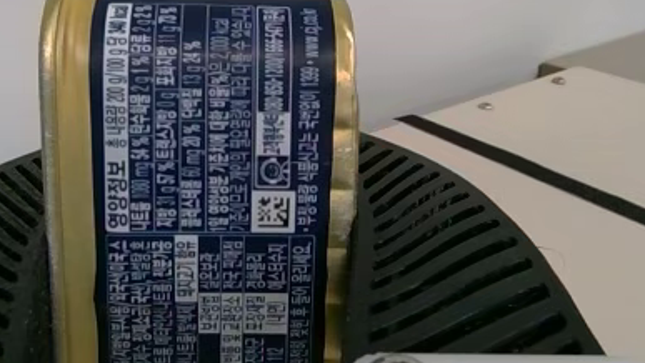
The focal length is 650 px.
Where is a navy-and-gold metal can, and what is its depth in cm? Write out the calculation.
Position in the image: (202, 119)
Edge pixels: (49, 239), (350, 225)
Size in pixels = √((350 − 49)² + (239 − 225)²) = 301 px
True size ≈ 4.6 cm
Depth = focal length × true size / size in pixels = 650 × 4.6 / 301 = 9.9 cm
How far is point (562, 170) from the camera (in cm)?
50.5
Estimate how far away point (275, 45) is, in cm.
9.7
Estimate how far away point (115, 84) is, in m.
0.095
